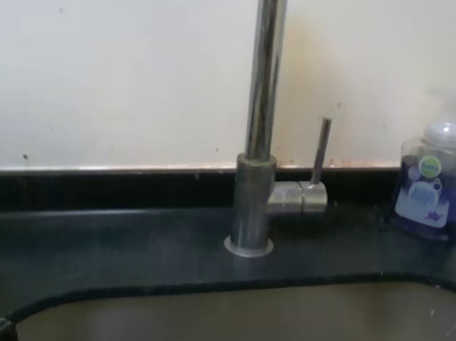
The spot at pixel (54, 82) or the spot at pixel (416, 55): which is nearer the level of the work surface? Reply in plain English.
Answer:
Of the spot at pixel (54, 82) and the spot at pixel (416, 55), the spot at pixel (54, 82) is lower.
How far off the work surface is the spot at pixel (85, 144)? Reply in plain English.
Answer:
Relative to the work surface, the height of the spot at pixel (85, 144) is 73 mm.
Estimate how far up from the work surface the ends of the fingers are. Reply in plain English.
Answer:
To bring its tips level with the work surface, the hand must descend 170 mm.
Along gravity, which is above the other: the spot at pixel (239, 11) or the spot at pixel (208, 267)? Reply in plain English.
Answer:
The one that's higher is the spot at pixel (239, 11).
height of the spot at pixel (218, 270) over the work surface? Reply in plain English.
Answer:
Measured up from the work surface, the spot at pixel (218, 270) is at 0 mm.
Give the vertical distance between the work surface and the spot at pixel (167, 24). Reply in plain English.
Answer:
Relative to the work surface, the height of the spot at pixel (167, 24) is 197 mm.
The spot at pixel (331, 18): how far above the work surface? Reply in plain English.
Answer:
Measured up from the work surface, the spot at pixel (331, 18) is at 212 mm.
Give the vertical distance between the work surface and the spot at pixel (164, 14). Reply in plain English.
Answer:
Measured up from the work surface, the spot at pixel (164, 14) is at 206 mm.
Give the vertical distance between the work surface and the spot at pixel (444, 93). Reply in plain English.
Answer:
Measured up from the work surface, the spot at pixel (444, 93) is at 136 mm.
